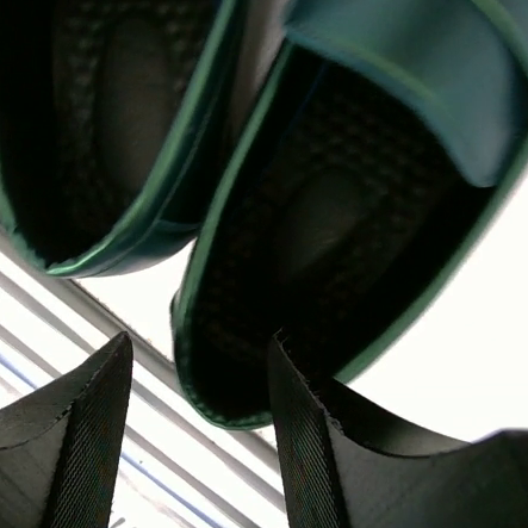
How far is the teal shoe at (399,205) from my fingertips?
10.0 cm
